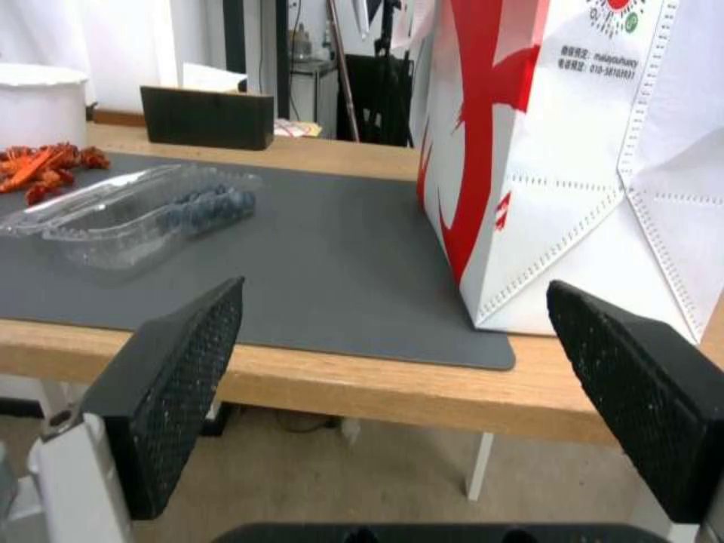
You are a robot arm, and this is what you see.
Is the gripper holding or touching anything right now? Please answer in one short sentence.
No, the gripper's fingers are open and not holding anything.
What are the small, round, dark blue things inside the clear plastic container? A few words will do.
They look like blueberries
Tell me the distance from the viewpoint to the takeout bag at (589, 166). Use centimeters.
It's 24.9 centimeters away.
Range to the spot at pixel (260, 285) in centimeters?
Maybe 32.5 centimeters.
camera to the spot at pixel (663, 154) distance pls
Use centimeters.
Depth: 25.0 centimeters.
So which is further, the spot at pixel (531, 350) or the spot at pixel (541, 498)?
Probably the spot at pixel (541, 498).
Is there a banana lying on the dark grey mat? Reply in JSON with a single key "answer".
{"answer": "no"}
